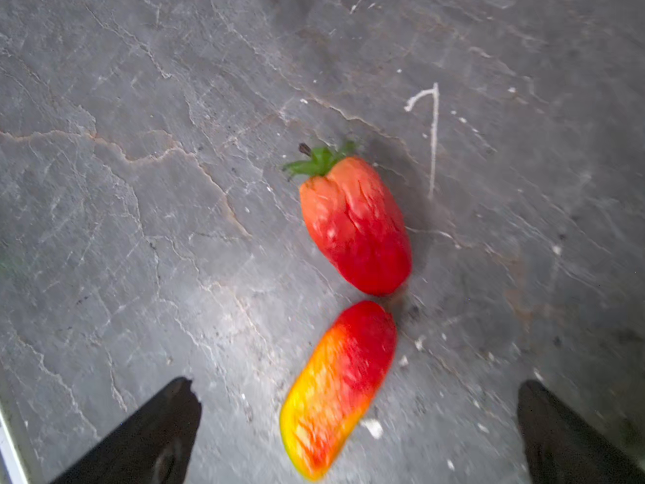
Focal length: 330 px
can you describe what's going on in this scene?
two colorful fruits are lying on a worn grey surface with cracks and pale specks. one looks like a strawberry with a green leafy top, and the other is red and yellow like a mango. dark gripper tips poke in at the lower left and right.

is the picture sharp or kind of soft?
a bit soft and blurry

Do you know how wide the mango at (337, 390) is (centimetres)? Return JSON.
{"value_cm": 3.9}

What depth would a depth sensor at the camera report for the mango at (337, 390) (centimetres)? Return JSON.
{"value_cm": 16.8}

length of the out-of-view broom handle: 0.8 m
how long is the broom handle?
the broom handle is 0.8 m long.

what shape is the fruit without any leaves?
a long, rounded oval

